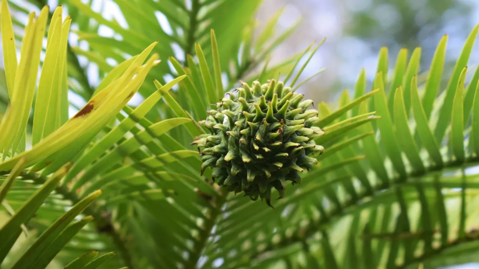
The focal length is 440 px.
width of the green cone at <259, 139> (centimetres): 7.4
